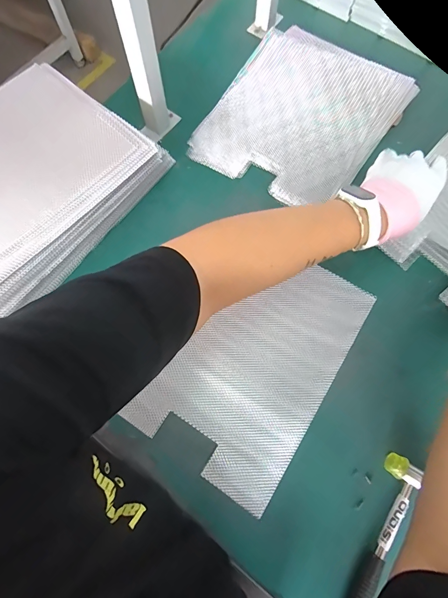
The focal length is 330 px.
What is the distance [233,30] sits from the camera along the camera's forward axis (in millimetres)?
653

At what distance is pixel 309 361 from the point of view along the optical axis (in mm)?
452

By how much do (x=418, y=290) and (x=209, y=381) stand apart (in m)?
0.34

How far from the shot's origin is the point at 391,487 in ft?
1.32

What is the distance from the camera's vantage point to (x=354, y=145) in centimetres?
53.5

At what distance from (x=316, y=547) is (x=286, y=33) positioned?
821 millimetres

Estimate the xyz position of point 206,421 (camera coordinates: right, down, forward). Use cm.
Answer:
(-2.4, 16.3, 43.5)

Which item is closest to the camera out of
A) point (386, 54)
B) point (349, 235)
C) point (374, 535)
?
point (349, 235)

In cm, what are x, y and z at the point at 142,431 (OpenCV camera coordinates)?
(-10.4, 17.0, 41.8)

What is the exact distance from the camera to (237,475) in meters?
0.41

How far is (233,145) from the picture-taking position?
539mm

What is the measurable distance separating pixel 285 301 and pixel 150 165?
0.28 meters

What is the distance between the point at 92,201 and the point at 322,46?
521mm

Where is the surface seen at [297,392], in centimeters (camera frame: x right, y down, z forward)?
(10.0, 12.7, 44.4)

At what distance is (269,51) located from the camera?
0.59m

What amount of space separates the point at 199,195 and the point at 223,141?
9.7cm

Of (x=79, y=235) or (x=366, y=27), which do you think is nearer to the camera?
(x=79, y=235)

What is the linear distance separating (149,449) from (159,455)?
1.5cm

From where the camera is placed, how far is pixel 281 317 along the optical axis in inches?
18.34

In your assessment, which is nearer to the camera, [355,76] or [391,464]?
[391,464]

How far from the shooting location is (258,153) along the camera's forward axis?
538 millimetres

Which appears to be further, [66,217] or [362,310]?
[362,310]

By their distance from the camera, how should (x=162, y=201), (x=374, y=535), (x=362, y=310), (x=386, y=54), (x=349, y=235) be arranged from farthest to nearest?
(x=386, y=54), (x=162, y=201), (x=362, y=310), (x=374, y=535), (x=349, y=235)
